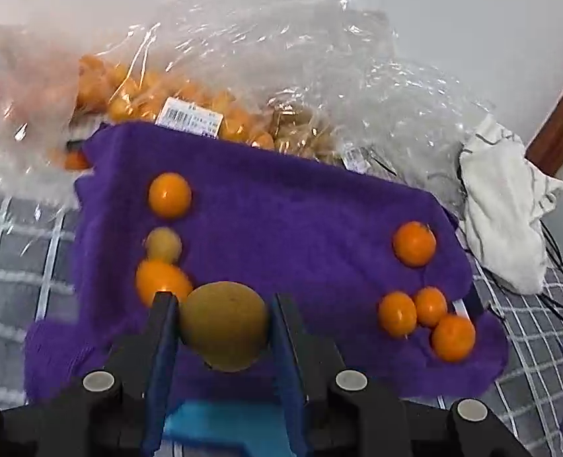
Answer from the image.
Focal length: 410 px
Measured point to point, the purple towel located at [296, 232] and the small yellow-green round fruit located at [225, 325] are 25 cm apart.
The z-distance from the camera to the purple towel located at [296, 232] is 35 cm.
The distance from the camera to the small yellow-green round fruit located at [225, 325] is 11 cm.
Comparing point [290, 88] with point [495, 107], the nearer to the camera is point [290, 88].
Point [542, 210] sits 44 cm from the camera.
